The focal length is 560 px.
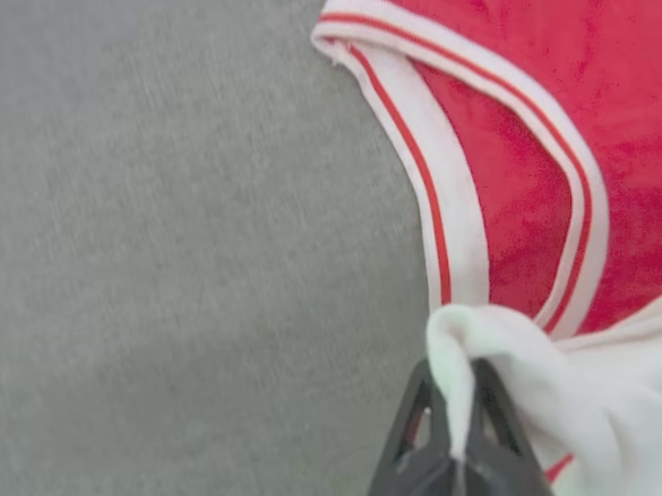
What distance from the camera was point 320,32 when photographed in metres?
0.232

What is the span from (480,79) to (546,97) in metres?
0.025

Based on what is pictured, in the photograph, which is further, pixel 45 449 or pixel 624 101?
pixel 45 449

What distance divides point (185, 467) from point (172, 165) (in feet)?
0.396

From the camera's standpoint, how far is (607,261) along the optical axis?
18.1 centimetres

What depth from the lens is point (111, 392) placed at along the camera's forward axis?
0.238 m

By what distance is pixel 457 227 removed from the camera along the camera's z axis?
0.656 feet

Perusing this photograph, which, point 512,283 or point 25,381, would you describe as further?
point 25,381

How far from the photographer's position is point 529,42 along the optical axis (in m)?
0.202

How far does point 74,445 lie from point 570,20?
0.830 feet

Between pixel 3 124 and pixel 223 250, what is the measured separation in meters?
0.130

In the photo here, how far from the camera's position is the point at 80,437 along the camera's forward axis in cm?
23.8

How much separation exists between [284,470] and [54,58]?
21.5 centimetres

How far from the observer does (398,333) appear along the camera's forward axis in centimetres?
20.5

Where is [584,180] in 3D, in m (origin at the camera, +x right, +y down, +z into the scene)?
(0.088, -0.025, 0.184)

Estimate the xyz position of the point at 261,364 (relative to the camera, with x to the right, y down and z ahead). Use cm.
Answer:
(-2.5, 4.4, 21.9)

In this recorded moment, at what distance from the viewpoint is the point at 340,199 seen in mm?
222

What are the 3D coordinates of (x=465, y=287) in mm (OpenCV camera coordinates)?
(48, 14, 196)

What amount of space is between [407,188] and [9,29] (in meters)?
0.217

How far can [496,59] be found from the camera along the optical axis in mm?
203

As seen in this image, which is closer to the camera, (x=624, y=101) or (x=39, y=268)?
(x=624, y=101)
